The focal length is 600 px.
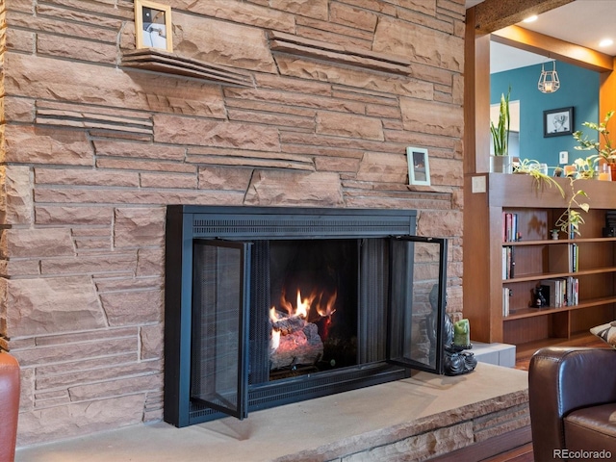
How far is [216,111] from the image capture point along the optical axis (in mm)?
2400

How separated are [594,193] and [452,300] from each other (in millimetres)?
2602

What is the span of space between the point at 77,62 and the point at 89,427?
1.28 metres

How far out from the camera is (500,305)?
439cm

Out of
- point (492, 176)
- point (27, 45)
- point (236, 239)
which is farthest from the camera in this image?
point (492, 176)

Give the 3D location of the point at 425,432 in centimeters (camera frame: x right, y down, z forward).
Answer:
(46, 79, 236)

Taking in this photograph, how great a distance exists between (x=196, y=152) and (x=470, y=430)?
5.27 feet

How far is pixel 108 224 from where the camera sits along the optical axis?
2143mm

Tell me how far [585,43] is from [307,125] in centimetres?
396

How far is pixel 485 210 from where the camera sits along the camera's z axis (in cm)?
434

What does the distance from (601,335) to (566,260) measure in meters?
3.14

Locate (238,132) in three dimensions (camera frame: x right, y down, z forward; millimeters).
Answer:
(-285, -403, 2457)

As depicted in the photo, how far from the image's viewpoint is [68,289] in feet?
6.78

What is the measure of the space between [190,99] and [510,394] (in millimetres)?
1877

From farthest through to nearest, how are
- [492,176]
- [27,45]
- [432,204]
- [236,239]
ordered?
1. [492,176]
2. [432,204]
3. [236,239]
4. [27,45]

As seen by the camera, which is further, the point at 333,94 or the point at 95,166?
the point at 333,94

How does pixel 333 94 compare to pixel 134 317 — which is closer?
pixel 134 317

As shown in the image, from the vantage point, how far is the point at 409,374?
299 cm

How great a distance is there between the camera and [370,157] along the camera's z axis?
2920mm

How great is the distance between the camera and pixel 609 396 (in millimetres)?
2129

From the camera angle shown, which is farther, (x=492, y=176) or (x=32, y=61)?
(x=492, y=176)

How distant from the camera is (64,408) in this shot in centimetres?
206

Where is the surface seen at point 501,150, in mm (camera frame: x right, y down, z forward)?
(1459, -605, 4520)
